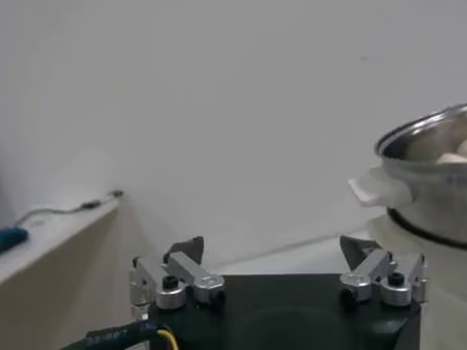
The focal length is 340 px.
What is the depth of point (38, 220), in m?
0.70
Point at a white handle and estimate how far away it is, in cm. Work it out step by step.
Position in the image: (379, 191)
Endpoints: (359, 201), (398, 181)
Span in the image = sqrt((398 - 359)^2 + (201 - 181)^2) = 44 px
Physical span ≈ 4.0 cm
Depth = focal length * physical span / span in the image = 340 * 4.0 / 44 = 30.9 cm
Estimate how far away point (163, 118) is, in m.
0.69
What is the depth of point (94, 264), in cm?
75.6
